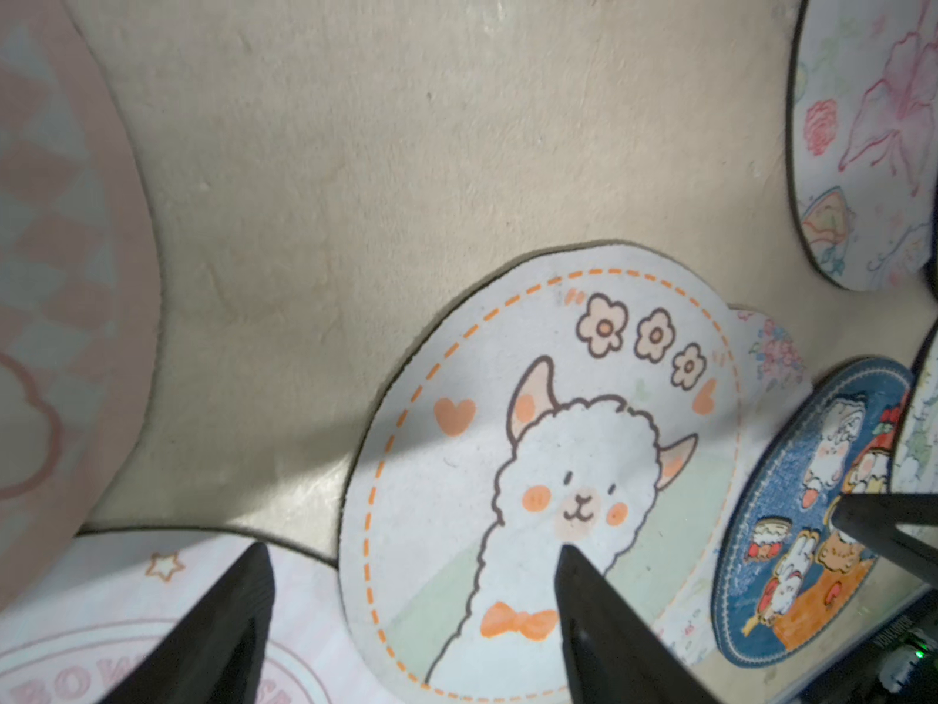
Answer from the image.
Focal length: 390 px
Cutting the print down the middle and keeping only the right piece, would you still have most of the pink Rainbow Horse coaster at 21,277? no
Starting at the middle of the photo, does the path to the pink Rainbow Horse coaster at 21,277 head away from or towards the right border? away from
